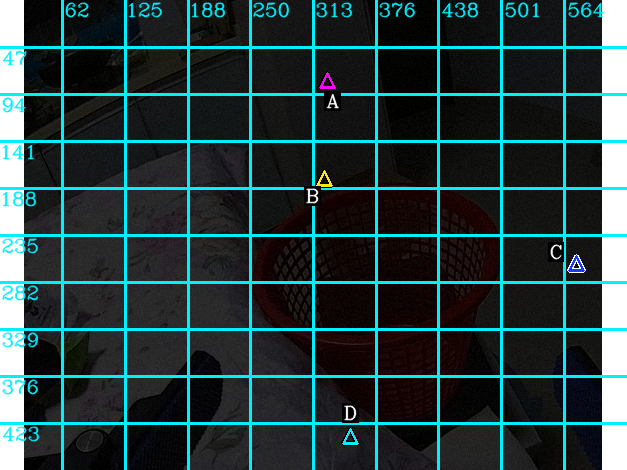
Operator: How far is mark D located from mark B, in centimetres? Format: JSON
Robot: {"answer_cm": 112.9}
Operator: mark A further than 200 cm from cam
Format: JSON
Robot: {"answer": false}
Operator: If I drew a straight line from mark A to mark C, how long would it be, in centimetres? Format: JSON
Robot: {"answer_cm": 94.5}
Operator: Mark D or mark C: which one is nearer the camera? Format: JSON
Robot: {"answer": "mark D"}
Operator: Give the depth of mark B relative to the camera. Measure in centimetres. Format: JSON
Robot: {"answer_cm": 129.6}
